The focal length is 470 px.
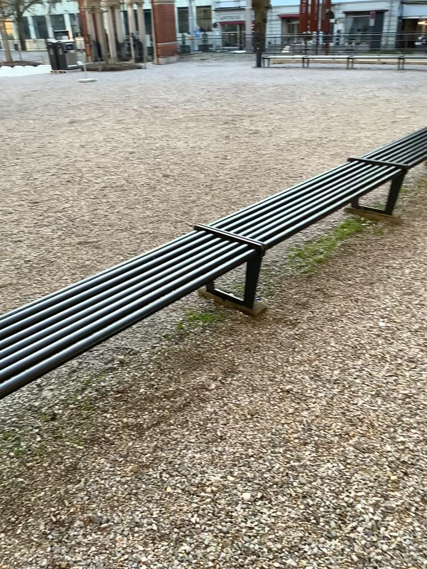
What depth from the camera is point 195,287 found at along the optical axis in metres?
2.44

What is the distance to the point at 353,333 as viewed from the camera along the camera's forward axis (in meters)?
2.69

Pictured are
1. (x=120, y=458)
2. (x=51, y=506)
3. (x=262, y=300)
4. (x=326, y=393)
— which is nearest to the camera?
(x=51, y=506)

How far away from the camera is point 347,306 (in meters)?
2.95

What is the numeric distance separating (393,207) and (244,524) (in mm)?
3476

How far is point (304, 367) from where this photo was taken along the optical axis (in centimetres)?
245

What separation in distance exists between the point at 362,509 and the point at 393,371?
0.84m

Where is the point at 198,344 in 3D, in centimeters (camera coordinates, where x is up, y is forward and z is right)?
(-38, 267, -8)

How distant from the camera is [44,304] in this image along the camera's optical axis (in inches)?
85.8

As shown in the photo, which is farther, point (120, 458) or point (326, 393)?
point (326, 393)

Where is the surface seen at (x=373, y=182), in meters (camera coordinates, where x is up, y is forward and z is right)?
(0.83, 4.06, 1.39)

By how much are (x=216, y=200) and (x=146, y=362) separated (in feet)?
8.49

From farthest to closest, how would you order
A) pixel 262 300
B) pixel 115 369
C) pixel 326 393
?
pixel 262 300, pixel 115 369, pixel 326 393

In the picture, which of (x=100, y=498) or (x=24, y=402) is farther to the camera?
(x=24, y=402)

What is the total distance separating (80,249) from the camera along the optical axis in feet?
13.0

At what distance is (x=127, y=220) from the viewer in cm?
444

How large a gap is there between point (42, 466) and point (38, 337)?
54 centimetres

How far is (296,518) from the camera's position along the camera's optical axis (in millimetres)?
1694

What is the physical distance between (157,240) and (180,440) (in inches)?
92.2

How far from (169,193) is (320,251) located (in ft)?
6.34

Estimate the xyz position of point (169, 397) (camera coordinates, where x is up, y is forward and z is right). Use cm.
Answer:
(-58, 228, -21)

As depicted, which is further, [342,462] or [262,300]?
[262,300]

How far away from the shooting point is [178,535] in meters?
1.66
